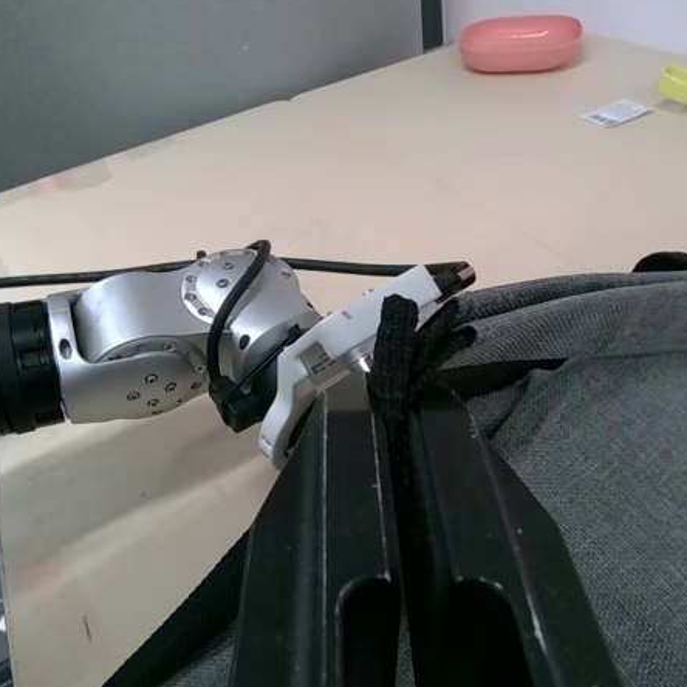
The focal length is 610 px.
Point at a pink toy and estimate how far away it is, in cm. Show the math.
Location: (485, 41)
Edges: (460, 44), (579, 44)
Apparent span = 579 − 460 = 119 px
True span ≈ 13.8 cm
Depth = focal length × true span / apparent span = 610 × 13.8 / 119 = 70.7 cm
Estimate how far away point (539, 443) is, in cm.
11.4
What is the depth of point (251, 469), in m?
0.307
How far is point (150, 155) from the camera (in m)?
0.680
